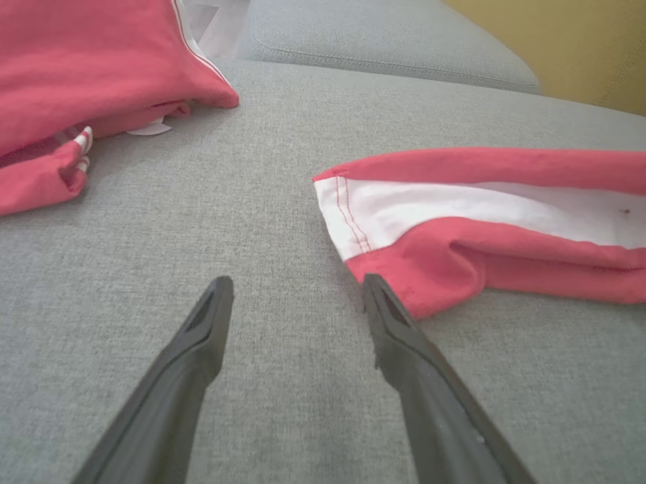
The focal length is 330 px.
the spot at x=464, y=267 distance from lens	14.1 cm
spatial distance the spot at x=527, y=267 to the spot at x=278, y=295	12.0 cm
the spot at x=486, y=115 z-depth	31.2 cm
